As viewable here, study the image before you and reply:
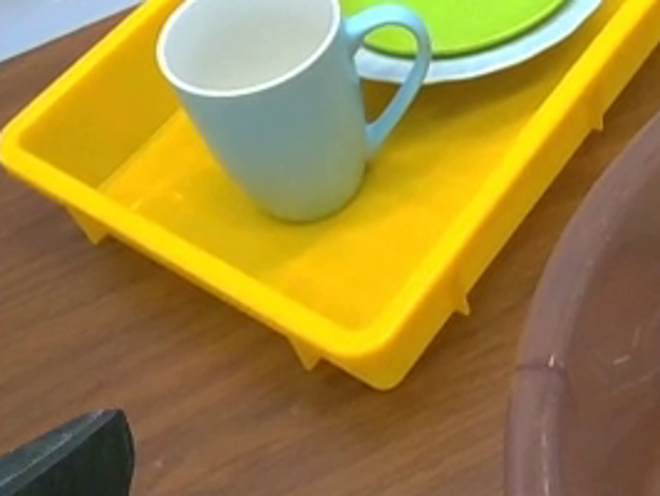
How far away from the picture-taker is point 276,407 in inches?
17.45

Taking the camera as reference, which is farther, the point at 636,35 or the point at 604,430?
the point at 636,35

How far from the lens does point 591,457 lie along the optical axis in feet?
0.886

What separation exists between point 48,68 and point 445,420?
1.188 feet

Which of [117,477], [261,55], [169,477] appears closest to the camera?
[117,477]

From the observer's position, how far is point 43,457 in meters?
0.126

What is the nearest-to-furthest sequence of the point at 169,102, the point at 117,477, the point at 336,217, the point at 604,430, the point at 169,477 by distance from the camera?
the point at 117,477
the point at 604,430
the point at 169,477
the point at 336,217
the point at 169,102

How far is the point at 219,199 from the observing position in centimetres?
52.3

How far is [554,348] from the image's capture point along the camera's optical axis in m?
0.250

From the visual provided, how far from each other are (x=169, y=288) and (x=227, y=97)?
125 mm

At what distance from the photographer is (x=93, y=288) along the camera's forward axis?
51.4cm

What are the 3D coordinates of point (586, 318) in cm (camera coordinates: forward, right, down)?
(26.3, 7.2, 2.0)

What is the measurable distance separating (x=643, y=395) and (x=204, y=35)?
26.2 centimetres

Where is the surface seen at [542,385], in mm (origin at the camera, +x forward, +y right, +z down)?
(245, 55, 36)

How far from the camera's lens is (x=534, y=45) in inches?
18.99

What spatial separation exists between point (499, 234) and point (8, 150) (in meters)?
0.246

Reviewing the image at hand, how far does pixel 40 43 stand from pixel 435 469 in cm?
40.5

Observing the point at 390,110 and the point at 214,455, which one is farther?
the point at 390,110

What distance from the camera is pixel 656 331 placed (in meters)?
0.312

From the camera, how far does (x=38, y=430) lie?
1.543 feet

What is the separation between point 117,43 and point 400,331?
245 mm

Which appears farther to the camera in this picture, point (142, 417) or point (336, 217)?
point (336, 217)

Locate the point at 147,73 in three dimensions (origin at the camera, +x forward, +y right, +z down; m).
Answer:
(0.547, -0.097, -0.095)
